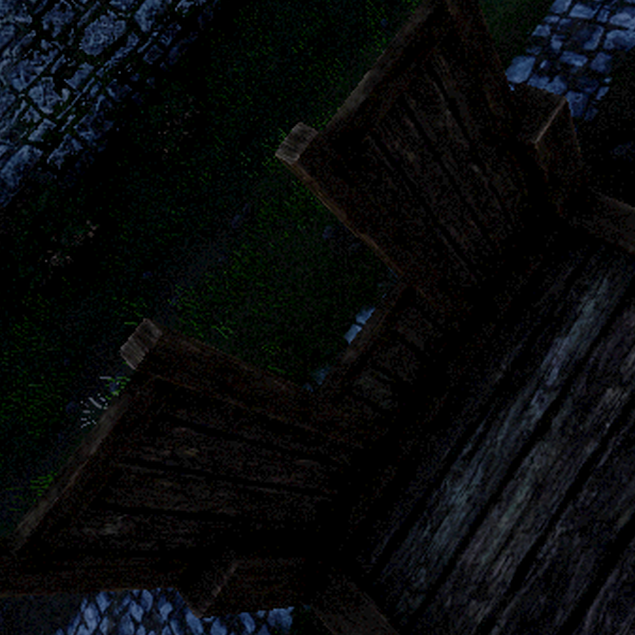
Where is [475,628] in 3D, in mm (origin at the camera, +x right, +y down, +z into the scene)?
(950, 1765, 3557)

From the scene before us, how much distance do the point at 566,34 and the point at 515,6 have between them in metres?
1.62

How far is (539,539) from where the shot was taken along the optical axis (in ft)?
11.6

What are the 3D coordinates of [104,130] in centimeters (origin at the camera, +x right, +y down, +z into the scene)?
(-531, -493, 1621)

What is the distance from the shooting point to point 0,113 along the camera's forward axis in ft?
47.9

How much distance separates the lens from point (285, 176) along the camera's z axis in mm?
12235

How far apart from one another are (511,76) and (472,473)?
5.89 meters

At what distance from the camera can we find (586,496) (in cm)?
344

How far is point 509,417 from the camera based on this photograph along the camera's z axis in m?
3.82

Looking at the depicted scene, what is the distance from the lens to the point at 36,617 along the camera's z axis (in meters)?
11.5

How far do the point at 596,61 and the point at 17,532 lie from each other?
24.5ft

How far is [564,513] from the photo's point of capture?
3481mm

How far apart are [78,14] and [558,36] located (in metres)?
11.7

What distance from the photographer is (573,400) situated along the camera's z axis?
11.9 ft

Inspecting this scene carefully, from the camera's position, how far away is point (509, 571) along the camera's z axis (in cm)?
355

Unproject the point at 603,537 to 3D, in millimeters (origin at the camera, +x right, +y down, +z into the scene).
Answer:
(1645, 1234, 3333)
